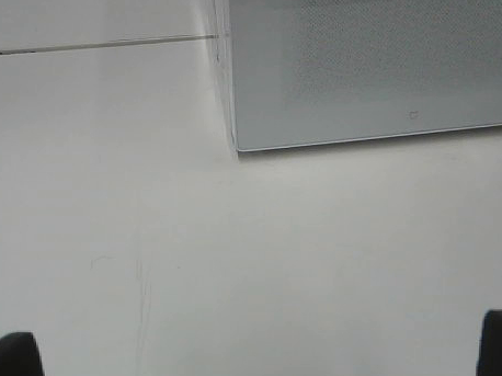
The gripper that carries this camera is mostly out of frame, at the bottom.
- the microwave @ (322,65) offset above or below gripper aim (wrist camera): up by 4cm
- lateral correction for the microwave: right
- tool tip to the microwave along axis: 38cm
